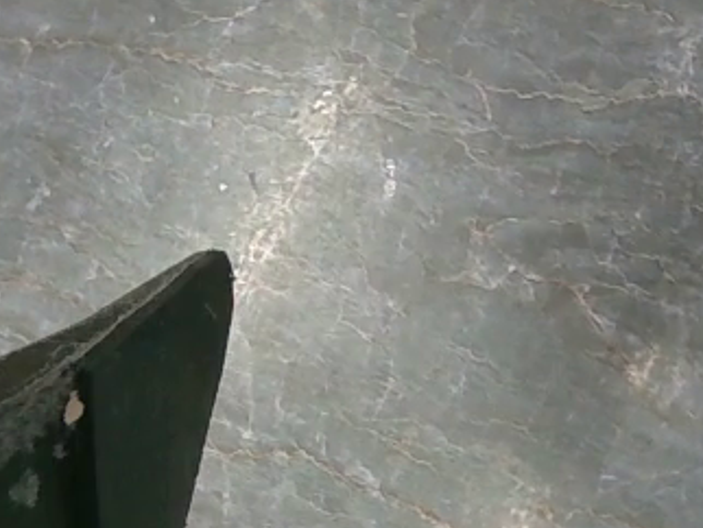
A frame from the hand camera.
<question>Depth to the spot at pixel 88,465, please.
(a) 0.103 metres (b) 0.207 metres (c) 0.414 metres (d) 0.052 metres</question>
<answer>a</answer>
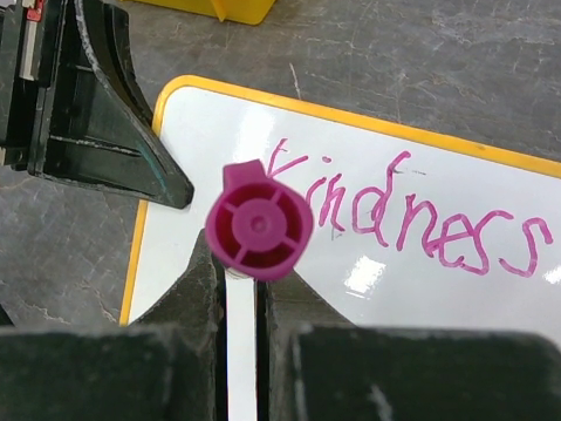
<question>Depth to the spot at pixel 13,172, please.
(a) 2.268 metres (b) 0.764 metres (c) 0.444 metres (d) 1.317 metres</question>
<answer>c</answer>
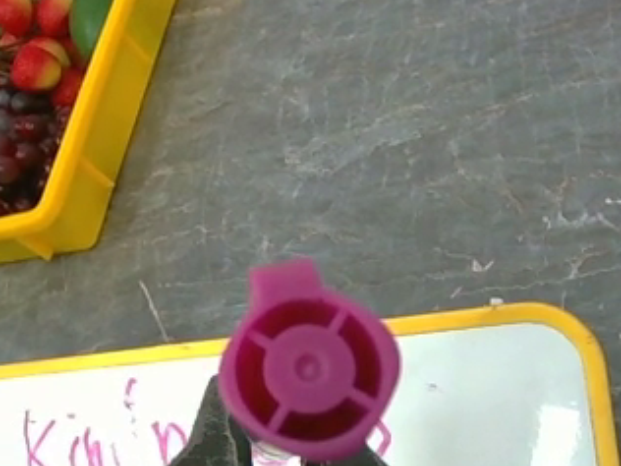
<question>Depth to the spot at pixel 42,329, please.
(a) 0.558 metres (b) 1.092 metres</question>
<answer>a</answer>
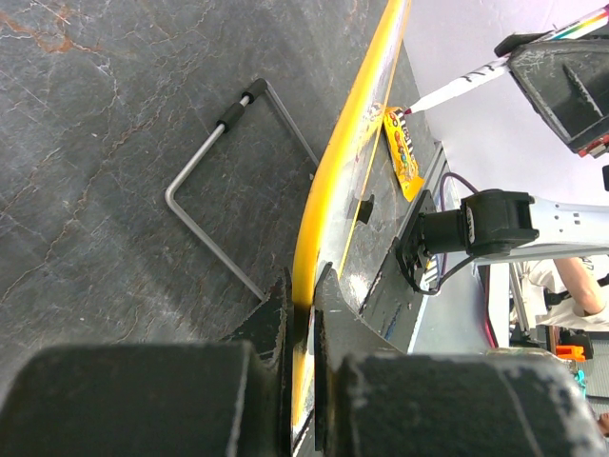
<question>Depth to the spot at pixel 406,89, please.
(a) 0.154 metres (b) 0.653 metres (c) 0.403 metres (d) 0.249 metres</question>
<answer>b</answer>
